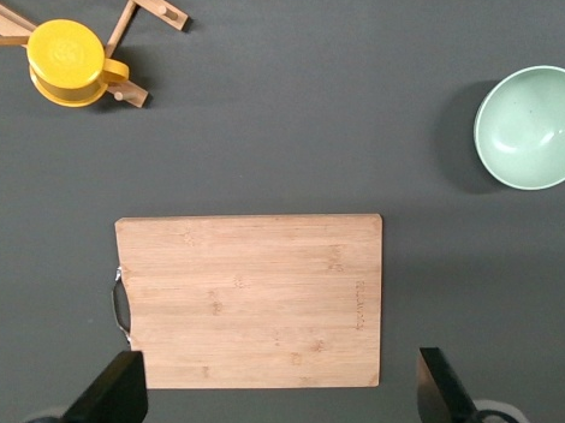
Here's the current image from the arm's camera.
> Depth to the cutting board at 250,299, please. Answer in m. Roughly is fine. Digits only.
0.60
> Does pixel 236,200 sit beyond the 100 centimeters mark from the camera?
No.
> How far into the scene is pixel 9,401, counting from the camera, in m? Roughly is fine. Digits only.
0.68
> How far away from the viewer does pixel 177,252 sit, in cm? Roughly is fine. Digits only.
59
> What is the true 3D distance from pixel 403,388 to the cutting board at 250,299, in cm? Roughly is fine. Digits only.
24
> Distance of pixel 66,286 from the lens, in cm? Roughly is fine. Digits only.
63
